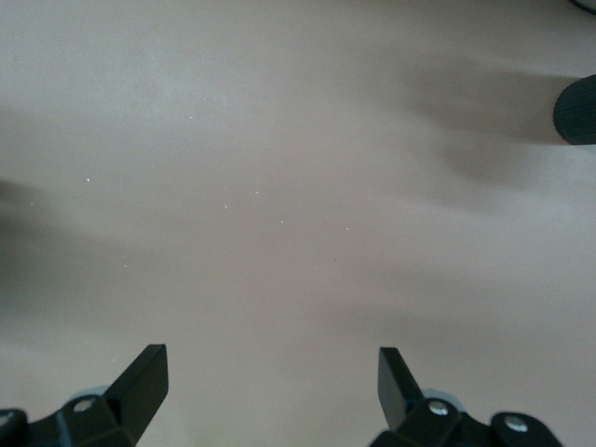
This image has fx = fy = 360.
[INFO] straight-line distance point 269,309 to point 148,248 (centimetres): 21.7
[INFO] the black cylinder depth value (centimetres): 46.5
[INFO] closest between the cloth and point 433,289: not in the image
[INFO] camera depth of point 125,413 (centimetres): 11.5
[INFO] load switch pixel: no load switch in this image
